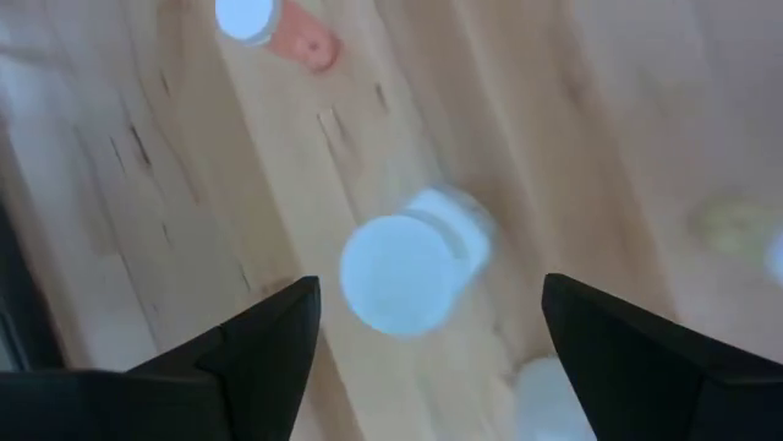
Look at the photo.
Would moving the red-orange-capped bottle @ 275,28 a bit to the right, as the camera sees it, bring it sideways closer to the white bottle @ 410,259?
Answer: yes
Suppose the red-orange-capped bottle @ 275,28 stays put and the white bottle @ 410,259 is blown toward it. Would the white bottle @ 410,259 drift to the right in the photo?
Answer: no
